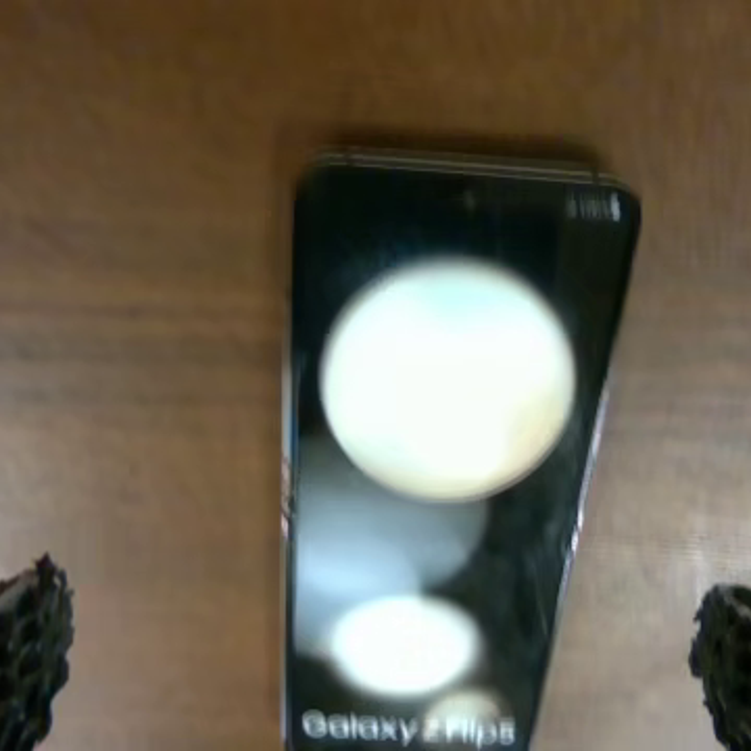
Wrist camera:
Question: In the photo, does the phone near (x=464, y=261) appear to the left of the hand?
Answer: No.

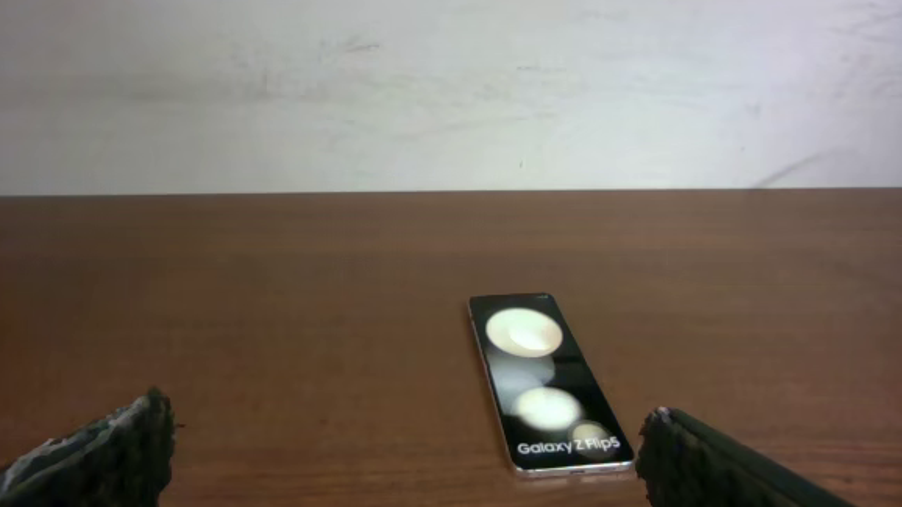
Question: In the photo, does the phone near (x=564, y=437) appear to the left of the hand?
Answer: No.

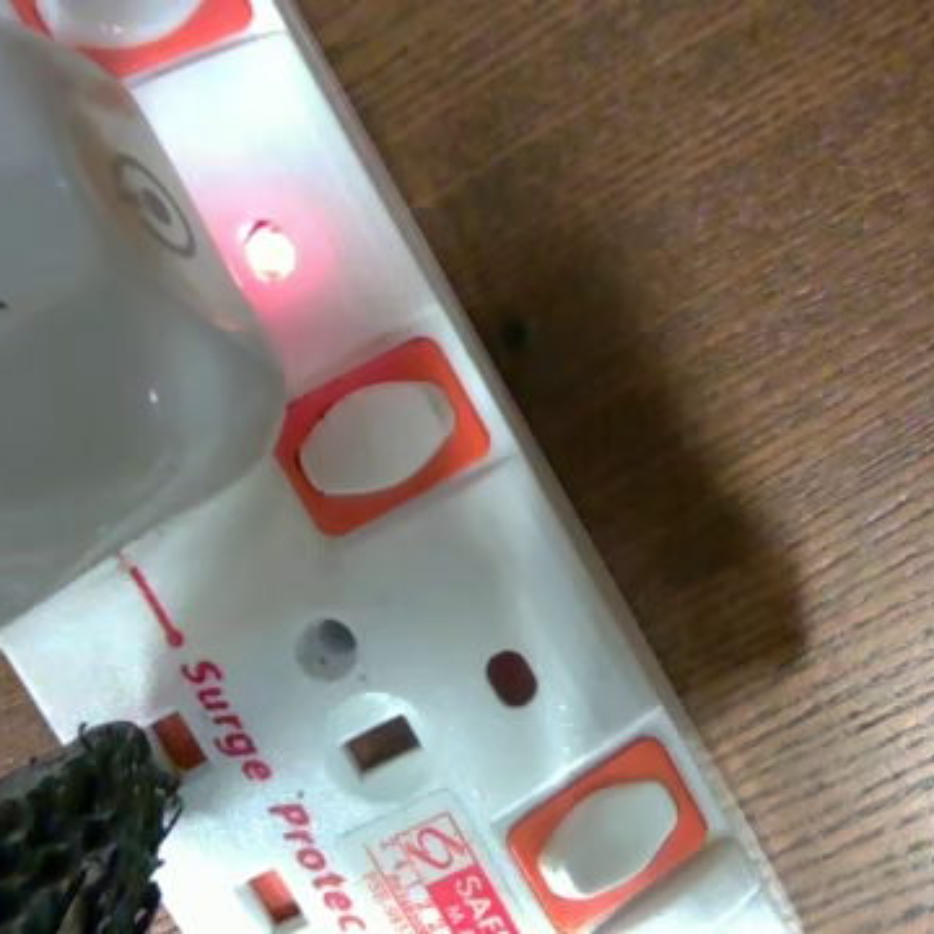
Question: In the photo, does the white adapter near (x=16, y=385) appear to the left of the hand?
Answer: Yes.

